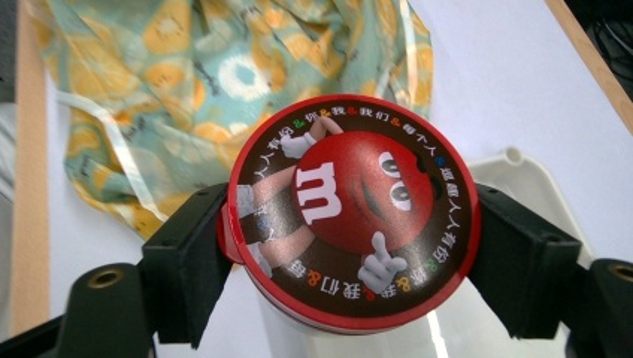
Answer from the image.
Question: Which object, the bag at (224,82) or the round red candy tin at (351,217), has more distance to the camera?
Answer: the bag

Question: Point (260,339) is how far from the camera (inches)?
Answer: 8.1 inches

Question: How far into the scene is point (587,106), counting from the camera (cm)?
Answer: 32.5 centimetres

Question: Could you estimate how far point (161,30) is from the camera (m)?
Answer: 0.245 metres

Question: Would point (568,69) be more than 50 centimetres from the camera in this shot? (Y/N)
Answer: N

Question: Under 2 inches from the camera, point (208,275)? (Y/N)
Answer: N

